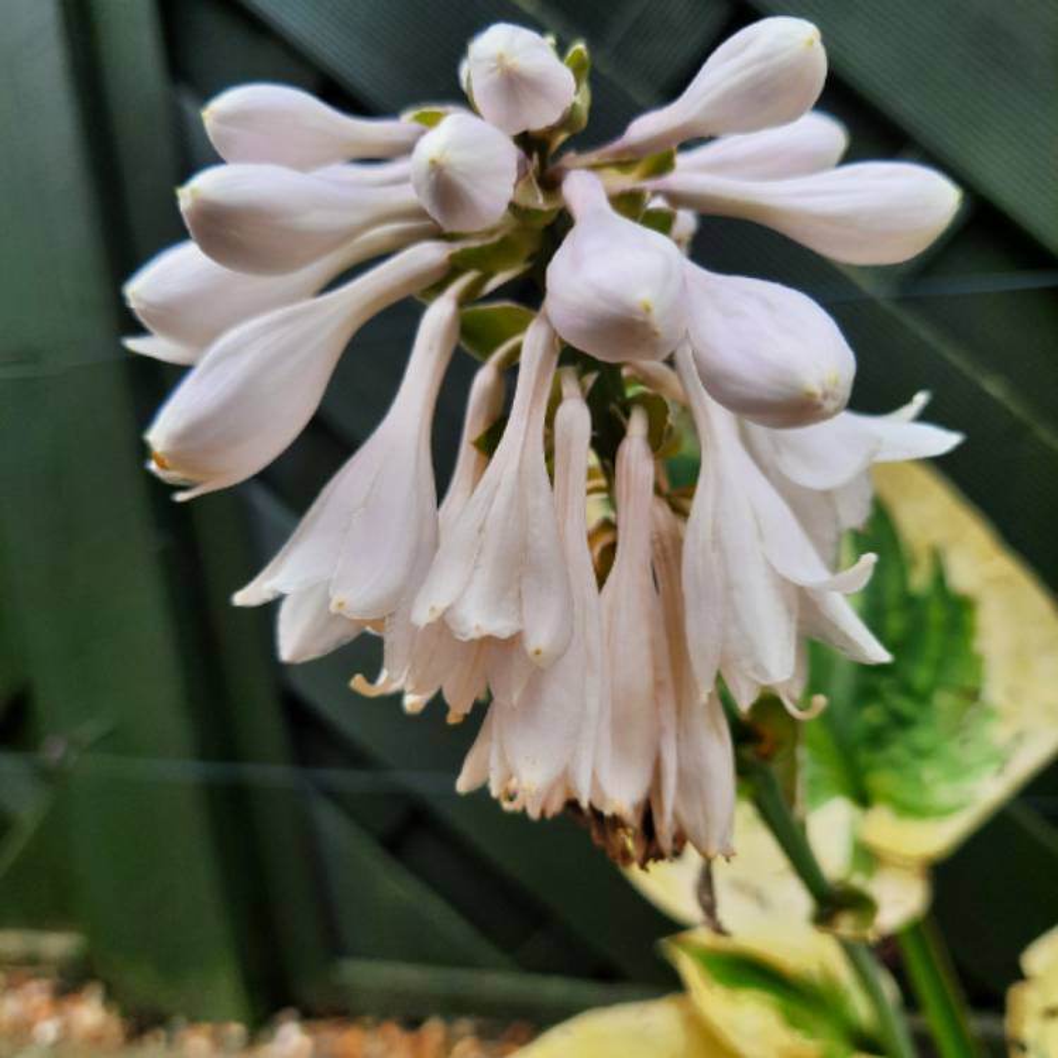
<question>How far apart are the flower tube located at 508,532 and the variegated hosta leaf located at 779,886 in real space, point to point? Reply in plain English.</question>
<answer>Somewhere around 0.135 metres.</answer>
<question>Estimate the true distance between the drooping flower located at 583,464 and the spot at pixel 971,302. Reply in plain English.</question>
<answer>Estimated: 0.164 metres.</answer>
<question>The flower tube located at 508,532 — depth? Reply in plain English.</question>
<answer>It's roughly 0.182 metres from the lens.</answer>
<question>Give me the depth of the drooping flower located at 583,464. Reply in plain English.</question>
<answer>Depth: 0.191 metres.</answer>
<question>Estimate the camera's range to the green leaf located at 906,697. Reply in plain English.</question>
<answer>The camera is 0.266 metres from the green leaf located at 906,697.</answer>
